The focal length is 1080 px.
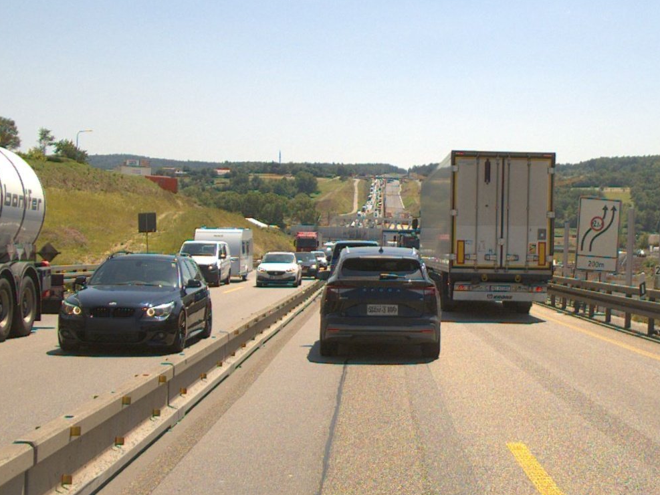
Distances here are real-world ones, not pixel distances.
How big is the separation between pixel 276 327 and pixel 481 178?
8104 mm

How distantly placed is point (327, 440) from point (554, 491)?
8.15ft

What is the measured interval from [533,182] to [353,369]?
13.3 m

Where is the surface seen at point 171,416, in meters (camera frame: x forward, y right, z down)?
(9.31, -1.35, 1.38)

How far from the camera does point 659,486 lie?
281 inches

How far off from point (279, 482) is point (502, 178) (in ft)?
65.4

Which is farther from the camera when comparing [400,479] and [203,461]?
[203,461]

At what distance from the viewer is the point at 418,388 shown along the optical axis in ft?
40.6

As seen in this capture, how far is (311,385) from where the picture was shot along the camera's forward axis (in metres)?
12.5

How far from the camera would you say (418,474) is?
24.6ft

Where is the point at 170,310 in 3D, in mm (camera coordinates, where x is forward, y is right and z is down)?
(16878, -2458, 929)

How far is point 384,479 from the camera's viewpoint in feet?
24.1

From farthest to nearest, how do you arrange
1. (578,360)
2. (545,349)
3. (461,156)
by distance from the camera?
(461,156)
(545,349)
(578,360)

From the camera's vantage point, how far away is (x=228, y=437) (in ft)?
29.4

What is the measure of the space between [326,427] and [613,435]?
8.24ft

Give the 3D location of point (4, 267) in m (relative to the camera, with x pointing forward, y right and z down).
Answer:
(18.50, -5.47, 0.32)

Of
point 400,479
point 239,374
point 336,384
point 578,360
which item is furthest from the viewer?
point 578,360

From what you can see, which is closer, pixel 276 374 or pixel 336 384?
pixel 336 384

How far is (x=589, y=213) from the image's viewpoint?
3033 centimetres

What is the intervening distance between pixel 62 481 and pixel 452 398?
5947 mm

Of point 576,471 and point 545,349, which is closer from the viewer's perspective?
point 576,471

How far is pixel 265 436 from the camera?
9074 millimetres

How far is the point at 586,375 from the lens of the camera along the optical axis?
14.0 meters
